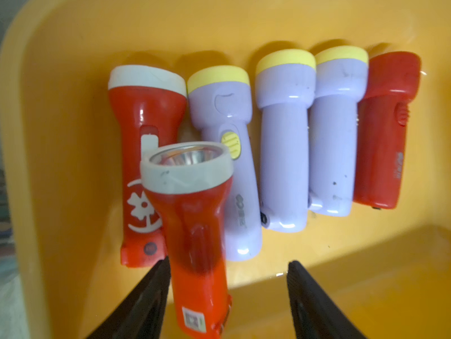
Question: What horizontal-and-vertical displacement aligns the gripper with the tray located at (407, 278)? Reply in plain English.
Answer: Translate 17.9 cm right and 9.5 cm down.

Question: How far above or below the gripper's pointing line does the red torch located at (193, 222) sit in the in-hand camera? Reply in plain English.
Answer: You need 2.7 cm up.

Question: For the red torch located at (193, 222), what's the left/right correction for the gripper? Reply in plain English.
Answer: Estimate: 1.7 cm left.

